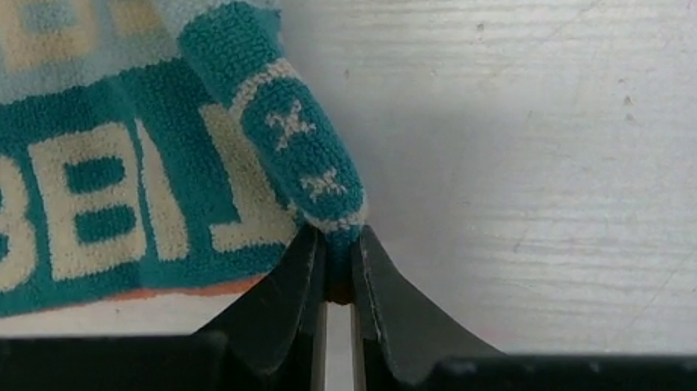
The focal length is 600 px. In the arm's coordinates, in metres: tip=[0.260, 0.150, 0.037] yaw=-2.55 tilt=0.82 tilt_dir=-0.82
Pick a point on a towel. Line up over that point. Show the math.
Towel: at (96, 129)
Going straight down, the gripper lands at: (356, 221)
Offset right in the picture ≈ -0.073 m
Offset up in the picture ≈ 0.027 m
Picture right, in the arm's axes = (cos(yaw), sin(yaw)) = (cos(-2.55), sin(-2.55)) = (-0.830, -0.558)
Picture up, in the arm's axes = (-sin(yaw), cos(yaw)) = (0.558, -0.830)
Move = offset right * picture right + offset up * picture up = -0.073 * (-0.830, -0.558) + 0.027 * (0.558, -0.830) = (0.076, 0.018) m
New position = tip + move = (0.260, 0.150) + (0.076, 0.018) = (0.336, 0.168) m
Distance to move = sqrt(0.076^2 + 0.018^2) = 0.078 m
Lined up already (within 0.02 m)? 0.078 >= 0.02, so no
